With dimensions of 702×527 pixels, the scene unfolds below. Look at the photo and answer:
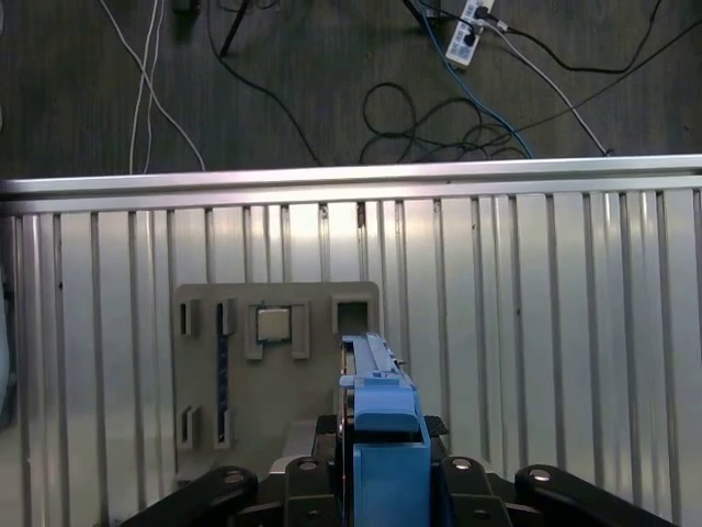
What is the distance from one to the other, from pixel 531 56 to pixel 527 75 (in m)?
0.063

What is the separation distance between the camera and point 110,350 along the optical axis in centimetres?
45.2

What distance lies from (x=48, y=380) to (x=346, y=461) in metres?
0.453

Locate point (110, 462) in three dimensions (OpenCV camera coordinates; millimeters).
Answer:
(-248, 202, 449)

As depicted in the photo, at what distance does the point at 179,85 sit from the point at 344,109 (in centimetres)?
50.6

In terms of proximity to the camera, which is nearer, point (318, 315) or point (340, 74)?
point (318, 315)

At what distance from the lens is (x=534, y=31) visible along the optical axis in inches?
52.18

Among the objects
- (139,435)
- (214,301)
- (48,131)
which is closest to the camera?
(214,301)

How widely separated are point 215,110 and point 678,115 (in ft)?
4.652

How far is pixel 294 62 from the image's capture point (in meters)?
1.307

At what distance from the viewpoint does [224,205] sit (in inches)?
18.01

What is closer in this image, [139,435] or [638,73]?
[139,435]

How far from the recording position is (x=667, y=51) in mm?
1334

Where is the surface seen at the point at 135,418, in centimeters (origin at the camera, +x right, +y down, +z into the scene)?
(-22.2, 15.7, 45.1)

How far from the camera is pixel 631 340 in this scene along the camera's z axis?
18.03 inches

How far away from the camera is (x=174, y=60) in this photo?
4.283 feet

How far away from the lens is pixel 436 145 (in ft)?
4.299

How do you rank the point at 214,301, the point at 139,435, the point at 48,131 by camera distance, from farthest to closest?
1. the point at 48,131
2. the point at 139,435
3. the point at 214,301

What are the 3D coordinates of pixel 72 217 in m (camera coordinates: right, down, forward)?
(-0.290, -0.053, 0.454)

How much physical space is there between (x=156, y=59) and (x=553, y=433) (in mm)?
1417

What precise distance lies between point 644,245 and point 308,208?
360 mm

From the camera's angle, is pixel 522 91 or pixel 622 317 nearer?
pixel 622 317

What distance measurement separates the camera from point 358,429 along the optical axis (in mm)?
123
